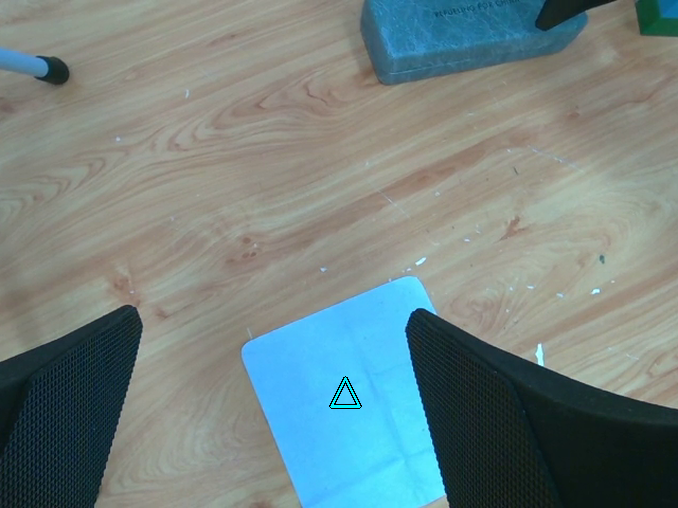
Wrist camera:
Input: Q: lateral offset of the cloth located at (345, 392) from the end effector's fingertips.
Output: right 48mm
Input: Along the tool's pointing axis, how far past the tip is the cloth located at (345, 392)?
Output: ~46mm
